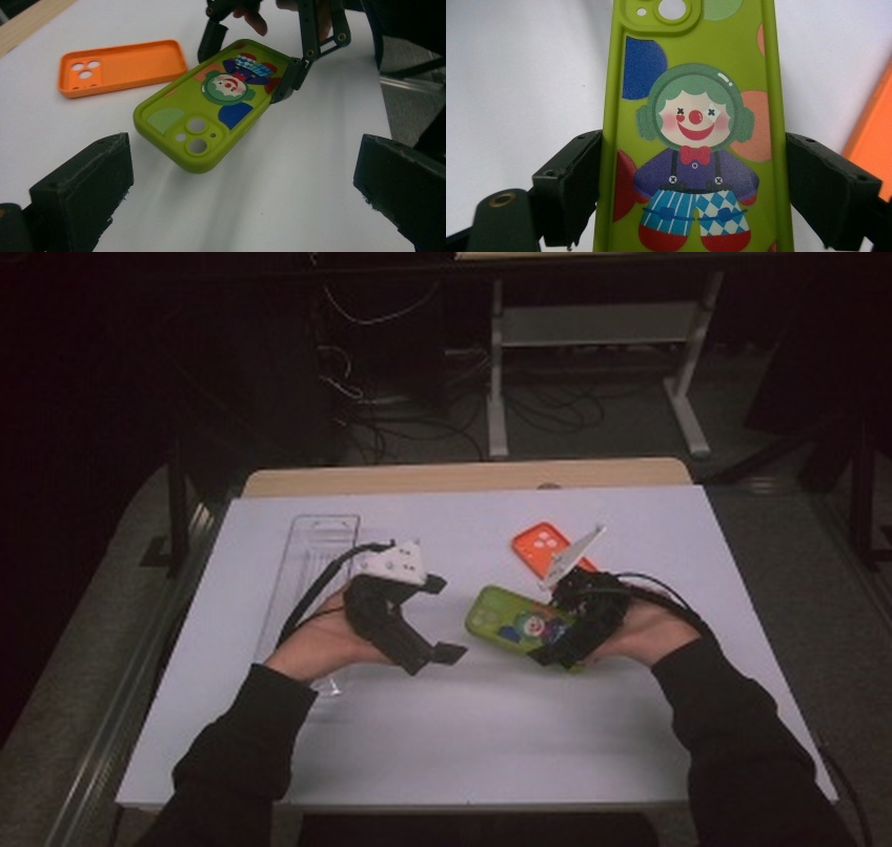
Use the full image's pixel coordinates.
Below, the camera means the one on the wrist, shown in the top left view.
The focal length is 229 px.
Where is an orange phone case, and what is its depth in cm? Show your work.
Position in the image: (124, 66)
Endpoints: (58, 77), (183, 57)
Size in pixels = √((183 - 58)² + (77 - 57)²) = 127 px
Physical size ≈ 15.3 cm
Depth = focal length × physical size / size in pixels = 229 × 15.3 / 127 = 27.6 cm
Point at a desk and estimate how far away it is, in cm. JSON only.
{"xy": [295, 184], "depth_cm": 22.3}
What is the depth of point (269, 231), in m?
0.197
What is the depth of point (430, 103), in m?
1.037
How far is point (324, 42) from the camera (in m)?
0.169
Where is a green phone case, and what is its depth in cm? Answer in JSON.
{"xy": [210, 107], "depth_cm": 18.0}
